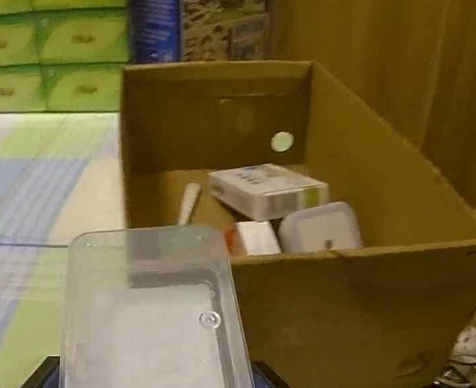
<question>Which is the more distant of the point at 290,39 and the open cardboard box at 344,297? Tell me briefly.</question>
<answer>Farther: the point at 290,39</answer>
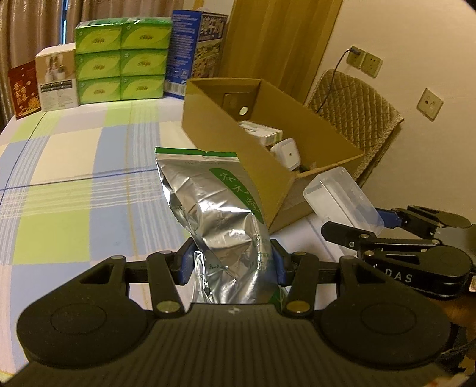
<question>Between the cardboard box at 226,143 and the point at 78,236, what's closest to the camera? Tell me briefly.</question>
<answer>That would be the point at 78,236.</answer>
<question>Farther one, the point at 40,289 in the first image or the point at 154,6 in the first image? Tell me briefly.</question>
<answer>Probably the point at 154,6 in the first image.</answer>
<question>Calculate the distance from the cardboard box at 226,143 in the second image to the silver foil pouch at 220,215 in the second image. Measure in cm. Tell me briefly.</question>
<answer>I get 24.2 centimeters.</answer>
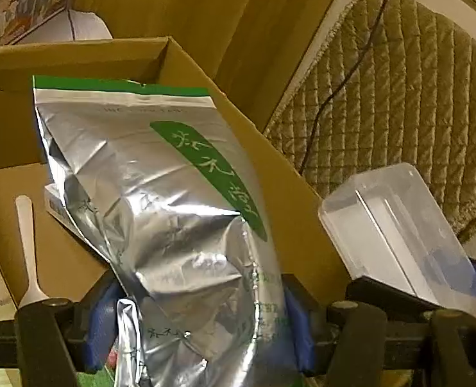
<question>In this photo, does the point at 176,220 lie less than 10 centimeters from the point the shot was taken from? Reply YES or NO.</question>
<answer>NO.</answer>
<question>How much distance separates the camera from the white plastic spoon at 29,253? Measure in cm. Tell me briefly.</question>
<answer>Roughly 34.7 centimeters from the viewpoint.</answer>
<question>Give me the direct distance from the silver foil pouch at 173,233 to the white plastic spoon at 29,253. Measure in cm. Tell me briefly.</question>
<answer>That's roughly 26.0 centimeters.</answer>
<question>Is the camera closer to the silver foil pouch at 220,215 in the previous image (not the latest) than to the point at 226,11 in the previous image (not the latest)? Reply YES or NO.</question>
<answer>YES.</answer>
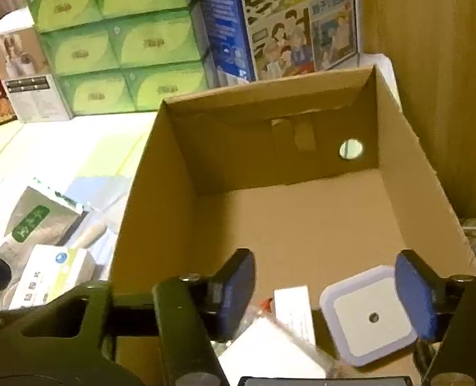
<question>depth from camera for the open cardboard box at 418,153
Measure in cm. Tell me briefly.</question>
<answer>I'd estimate 28.4 centimeters.</answer>
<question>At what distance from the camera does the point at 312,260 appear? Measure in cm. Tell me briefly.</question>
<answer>Depth: 39.5 centimeters.</answer>
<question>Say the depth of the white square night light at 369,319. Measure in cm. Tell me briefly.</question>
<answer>The camera is 29.0 centimeters from the white square night light at 369,319.</answer>
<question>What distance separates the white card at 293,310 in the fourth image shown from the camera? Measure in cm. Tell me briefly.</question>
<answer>I'd say 31.4 centimeters.</answer>
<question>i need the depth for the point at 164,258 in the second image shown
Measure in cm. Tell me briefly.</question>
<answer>I'd say 9.5 centimeters.</answer>
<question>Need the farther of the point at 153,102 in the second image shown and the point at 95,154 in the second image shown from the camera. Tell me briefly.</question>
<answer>The point at 153,102 in the second image shown.</answer>
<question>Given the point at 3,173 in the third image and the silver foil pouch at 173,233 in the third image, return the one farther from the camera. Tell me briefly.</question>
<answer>The point at 3,173 in the third image is deeper.</answer>
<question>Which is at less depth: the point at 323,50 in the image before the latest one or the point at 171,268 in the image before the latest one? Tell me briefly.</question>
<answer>Looks like the point at 171,268 in the image before the latest one.</answer>
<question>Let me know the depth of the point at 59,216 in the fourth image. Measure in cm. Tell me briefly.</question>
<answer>Depth: 48.5 centimeters.</answer>
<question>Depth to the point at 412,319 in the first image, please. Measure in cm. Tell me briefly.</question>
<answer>27.9 centimeters or so.</answer>
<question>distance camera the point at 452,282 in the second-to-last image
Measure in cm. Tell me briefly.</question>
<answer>It's about 20.4 centimeters away.</answer>
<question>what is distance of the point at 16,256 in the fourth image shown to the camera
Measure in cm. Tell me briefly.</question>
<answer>About 44.0 centimeters.</answer>
